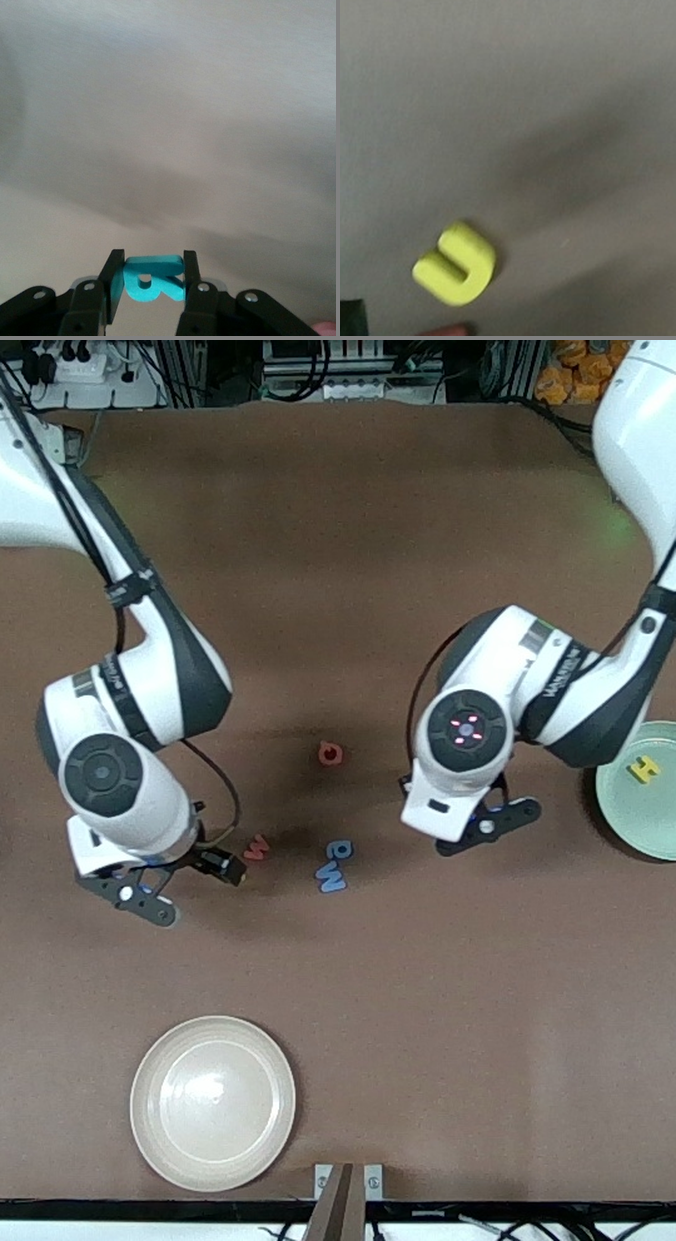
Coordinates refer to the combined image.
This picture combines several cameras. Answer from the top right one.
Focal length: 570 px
Q1. Estimate the yellow letter located at (455, 261)'s real width, not how big it looks in the image. No need to be exact. Answer in a sentence.
A1. The real-world width of the yellow letter located at (455, 261) is close to 3 centimetres.

